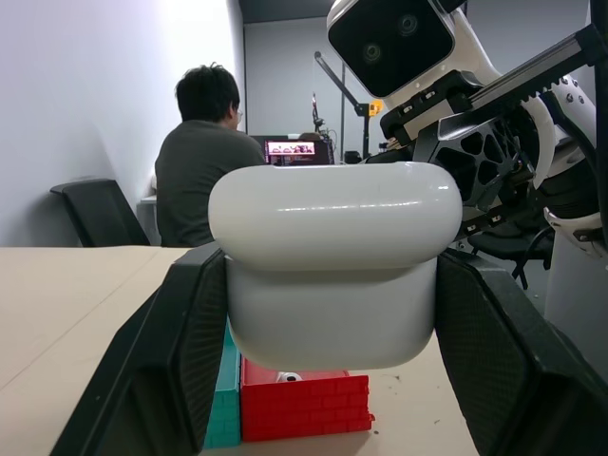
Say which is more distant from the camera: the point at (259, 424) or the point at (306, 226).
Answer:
the point at (259, 424)
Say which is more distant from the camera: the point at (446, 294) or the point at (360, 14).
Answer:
the point at (360, 14)
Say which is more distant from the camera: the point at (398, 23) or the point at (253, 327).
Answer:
the point at (398, 23)
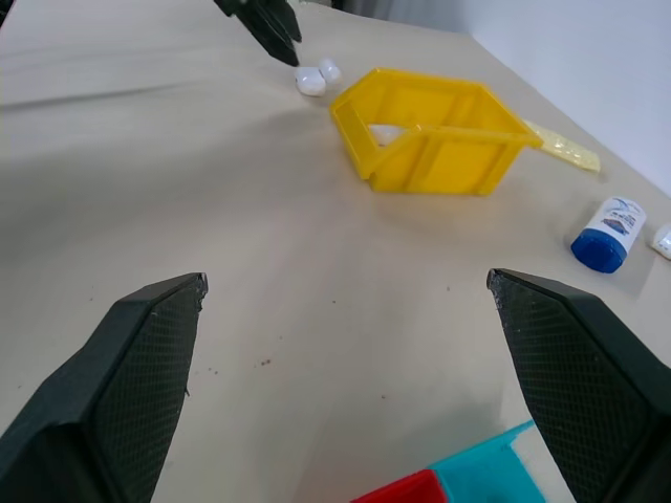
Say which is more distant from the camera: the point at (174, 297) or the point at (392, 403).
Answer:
the point at (392, 403)
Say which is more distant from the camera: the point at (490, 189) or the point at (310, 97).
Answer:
the point at (310, 97)
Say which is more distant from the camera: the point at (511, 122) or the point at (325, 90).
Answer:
the point at (325, 90)
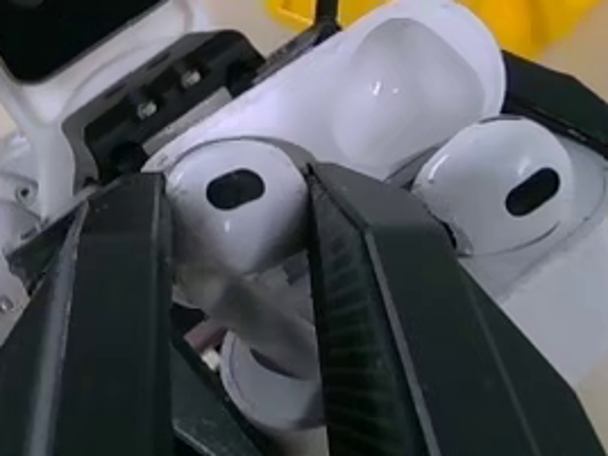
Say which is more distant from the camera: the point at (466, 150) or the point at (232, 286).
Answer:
the point at (466, 150)
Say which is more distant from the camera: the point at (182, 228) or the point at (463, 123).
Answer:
the point at (463, 123)
